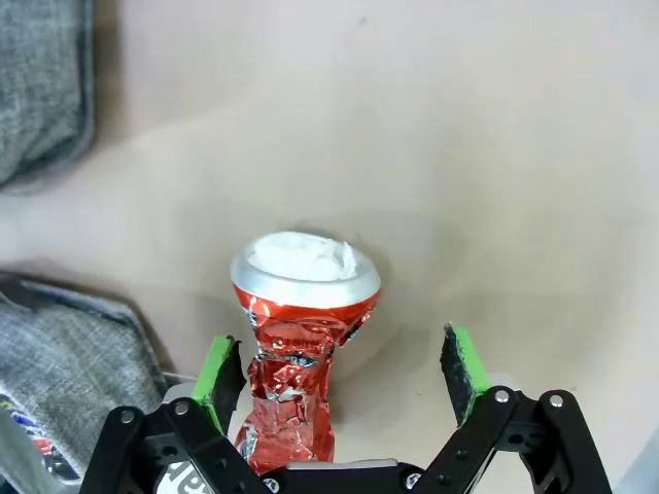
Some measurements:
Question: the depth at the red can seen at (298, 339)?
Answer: I'd say 11.3 cm.

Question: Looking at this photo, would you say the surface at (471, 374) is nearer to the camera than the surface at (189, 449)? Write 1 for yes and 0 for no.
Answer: 0

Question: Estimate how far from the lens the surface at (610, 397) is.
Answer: Depth: 15.9 cm.

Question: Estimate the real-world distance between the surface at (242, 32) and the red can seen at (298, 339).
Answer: 11.4 cm or so.

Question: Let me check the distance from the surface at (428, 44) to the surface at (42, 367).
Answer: Straight line: 20.9 cm.

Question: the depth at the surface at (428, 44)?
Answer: Roughly 11.5 cm.

